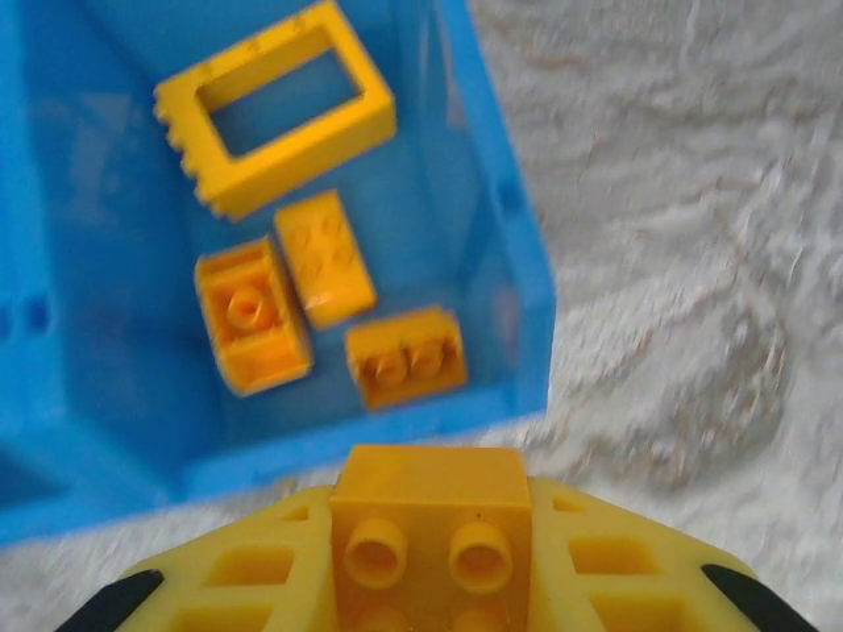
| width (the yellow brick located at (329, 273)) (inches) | 1.3 |
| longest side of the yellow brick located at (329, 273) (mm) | 60 |
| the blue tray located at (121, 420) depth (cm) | 16.2 |
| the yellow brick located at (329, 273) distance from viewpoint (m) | 0.239 |
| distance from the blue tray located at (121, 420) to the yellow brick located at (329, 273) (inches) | 4.2 |
